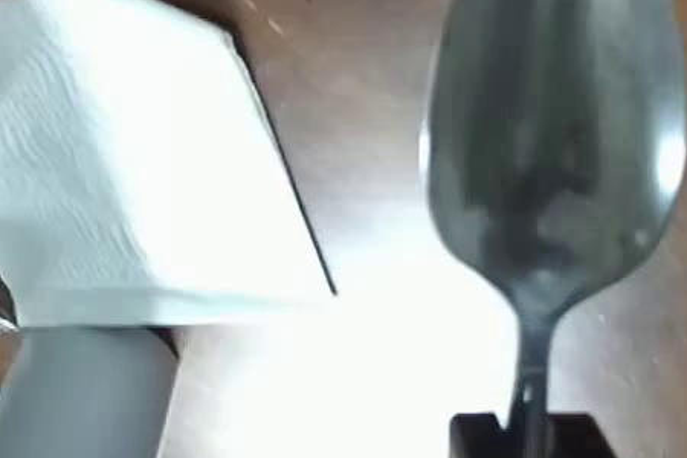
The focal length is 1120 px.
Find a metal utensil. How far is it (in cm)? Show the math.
Location: (551, 142)
Edge pixels: (426, 174), (667, 218)
Apparent size = √((667 − 426)² + (218 − 174)²) = 245 px
Actual size ≈ 3.6 cm
Distance = focal length × actual size ÷ apparent size = 1120 × 3.6 ÷ 245 = 16.5 cm
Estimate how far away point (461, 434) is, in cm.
16.1
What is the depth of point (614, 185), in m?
0.160
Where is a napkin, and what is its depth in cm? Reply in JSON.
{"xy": [63, 96], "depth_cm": 38.5}
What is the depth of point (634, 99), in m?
0.158
